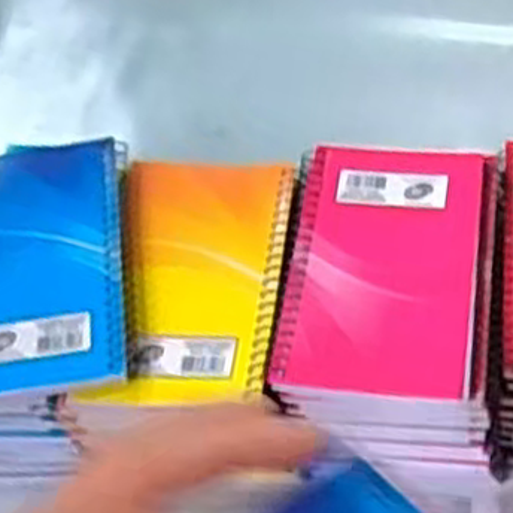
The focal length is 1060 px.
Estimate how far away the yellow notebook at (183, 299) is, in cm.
47.4
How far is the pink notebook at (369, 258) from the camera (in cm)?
46.9
